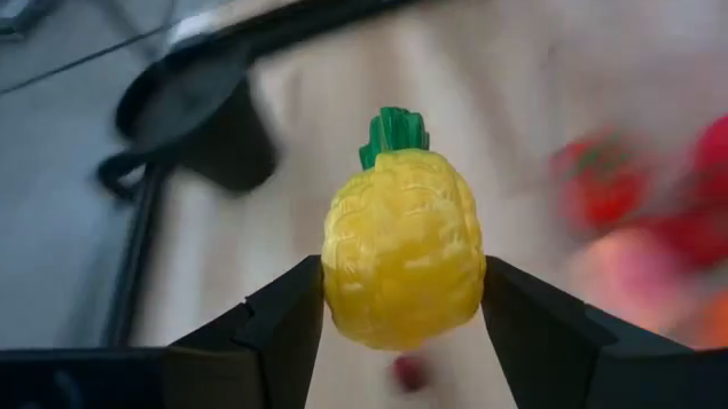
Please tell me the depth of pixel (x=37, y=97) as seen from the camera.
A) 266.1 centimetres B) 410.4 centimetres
A
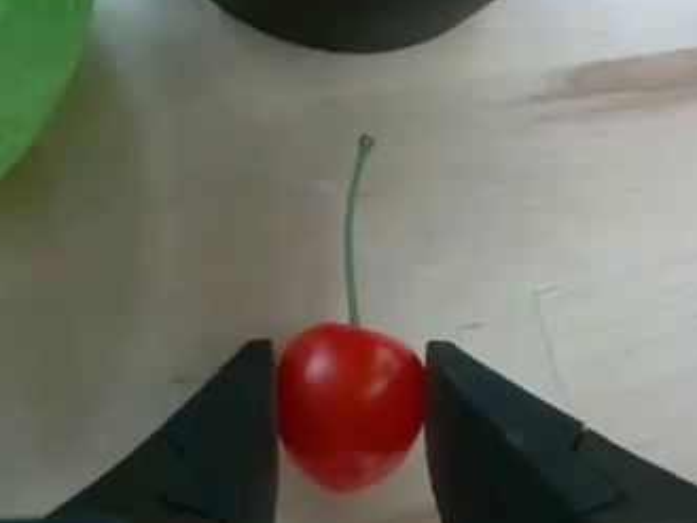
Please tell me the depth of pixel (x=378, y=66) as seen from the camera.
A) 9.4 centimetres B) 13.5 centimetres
B
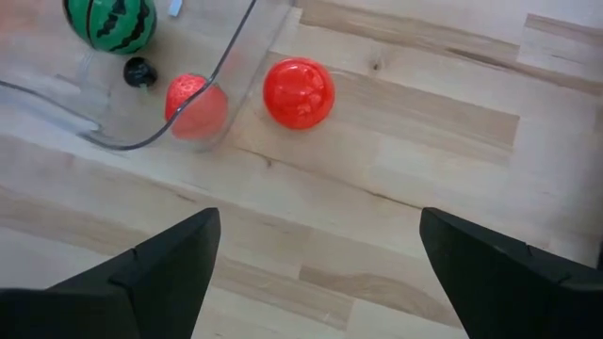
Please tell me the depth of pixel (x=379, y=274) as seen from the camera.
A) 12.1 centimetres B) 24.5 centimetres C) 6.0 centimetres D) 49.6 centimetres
B
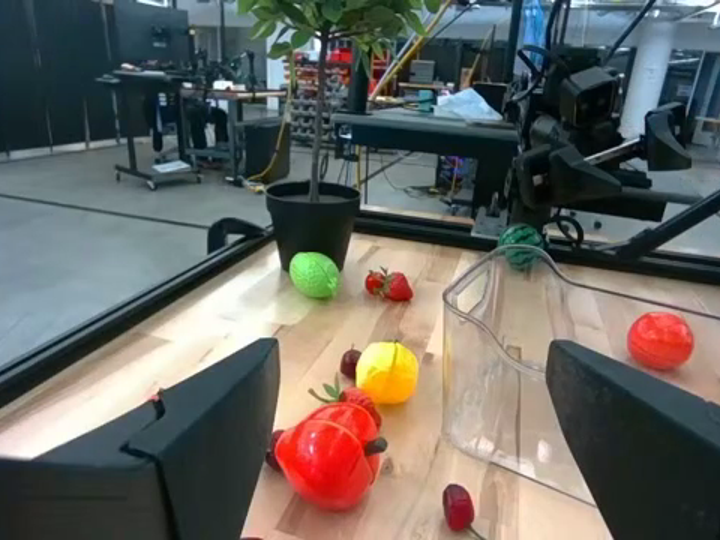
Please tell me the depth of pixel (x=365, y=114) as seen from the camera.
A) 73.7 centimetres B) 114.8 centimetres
B
